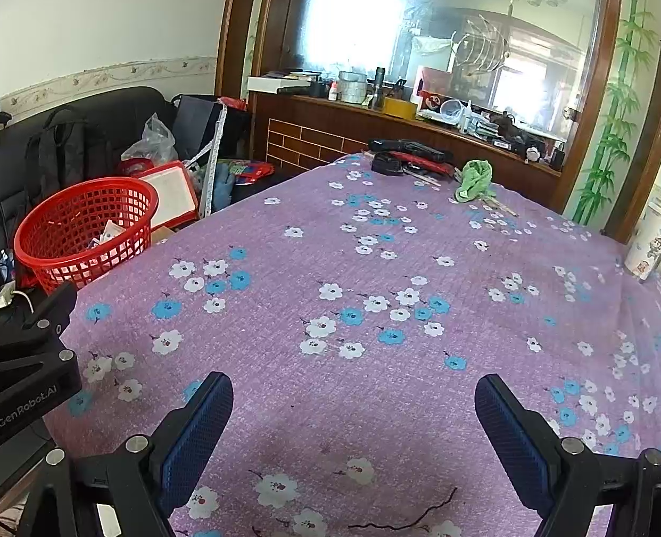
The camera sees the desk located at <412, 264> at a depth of 37.7 cm.
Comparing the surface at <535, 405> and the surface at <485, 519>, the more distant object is the surface at <535, 405>.
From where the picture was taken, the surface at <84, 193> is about 37.2 cm away.
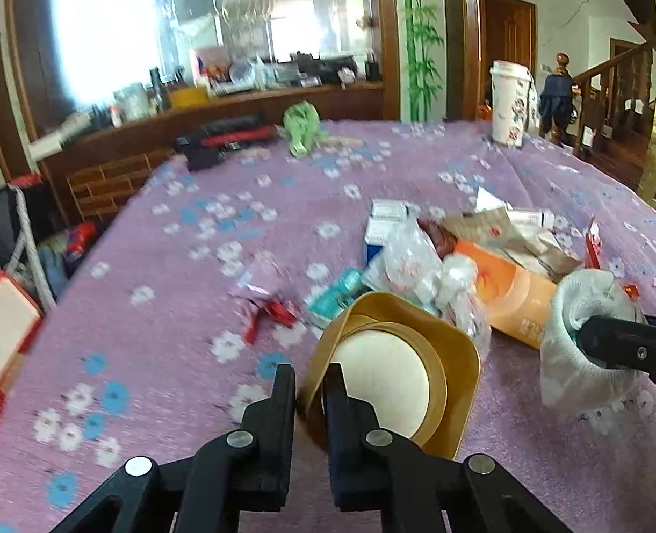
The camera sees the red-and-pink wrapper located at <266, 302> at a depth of 20.7 cm.
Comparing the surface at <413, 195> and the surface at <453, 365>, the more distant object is the surface at <413, 195>.
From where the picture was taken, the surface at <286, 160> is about 52.9 cm away.
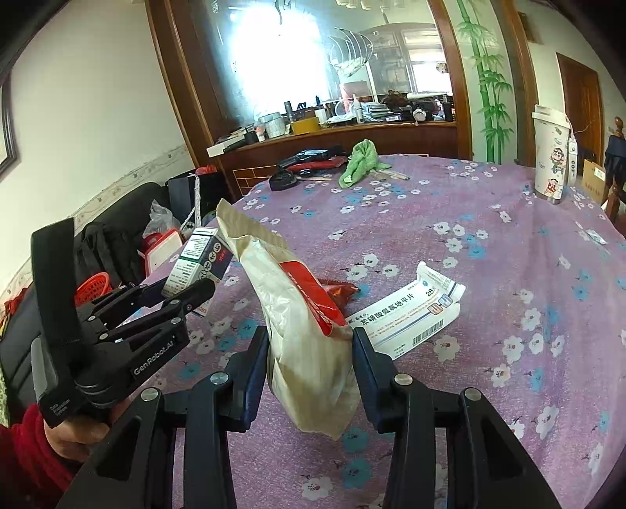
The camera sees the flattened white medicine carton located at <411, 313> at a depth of 18.9 cm.
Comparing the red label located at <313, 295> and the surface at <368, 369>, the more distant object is the red label located at <313, 295>.
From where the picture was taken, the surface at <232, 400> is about 6.8 cm away.
